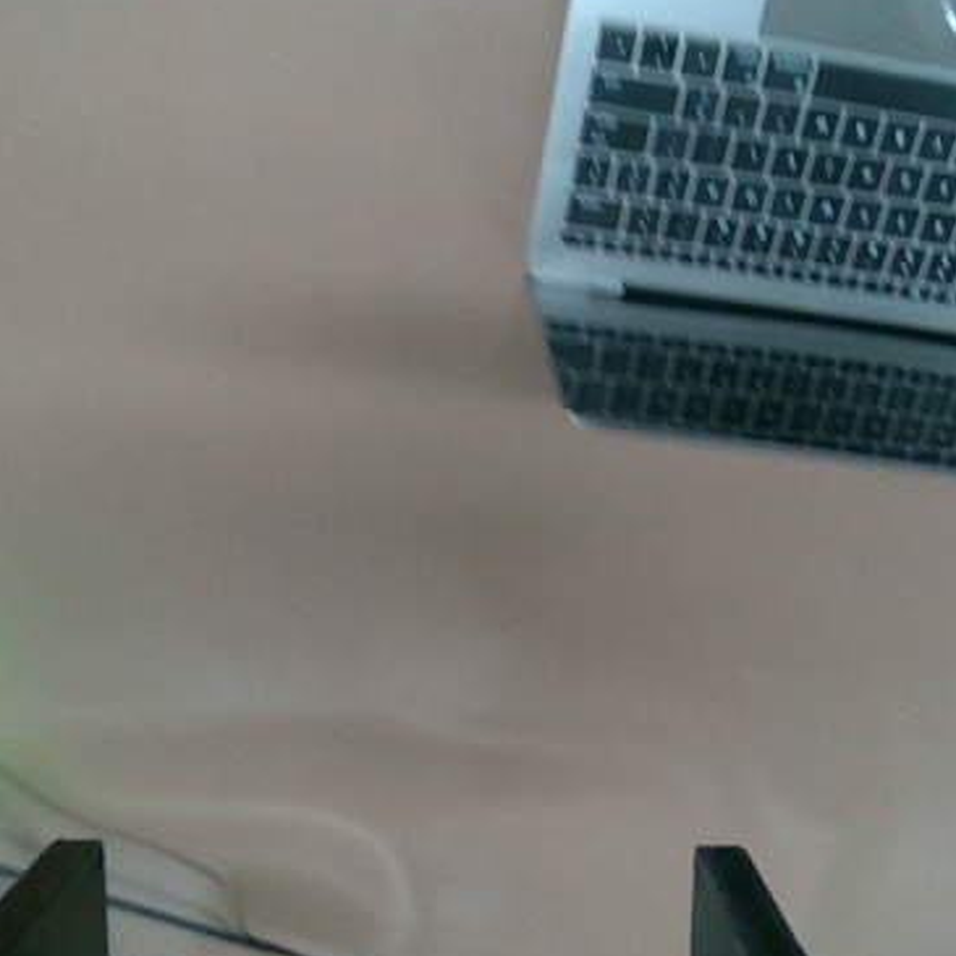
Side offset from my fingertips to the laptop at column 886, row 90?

right by 20.1 cm

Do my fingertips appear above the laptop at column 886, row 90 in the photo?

no

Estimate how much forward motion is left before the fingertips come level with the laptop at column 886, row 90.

31.4 cm

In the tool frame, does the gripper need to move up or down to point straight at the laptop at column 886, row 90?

up

